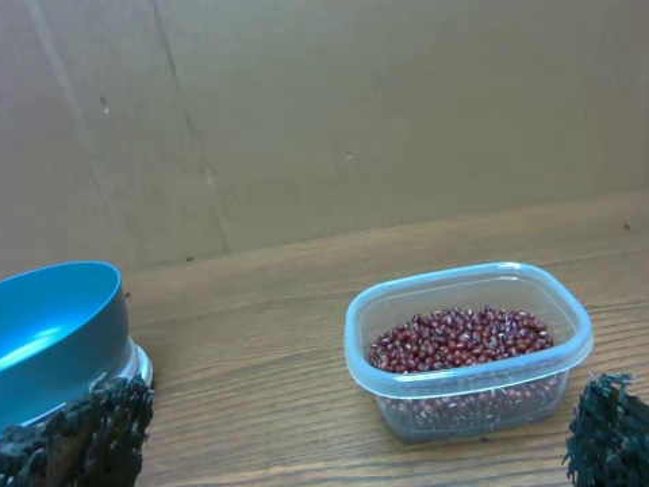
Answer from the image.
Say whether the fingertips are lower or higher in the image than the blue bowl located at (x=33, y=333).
lower
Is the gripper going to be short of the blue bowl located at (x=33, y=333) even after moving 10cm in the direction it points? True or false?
true
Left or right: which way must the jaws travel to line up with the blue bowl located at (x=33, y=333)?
left
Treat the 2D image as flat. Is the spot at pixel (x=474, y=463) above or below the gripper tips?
below
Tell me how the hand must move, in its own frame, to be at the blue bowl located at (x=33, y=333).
30.7cm to the left; 17.1cm down; 25.4cm forward
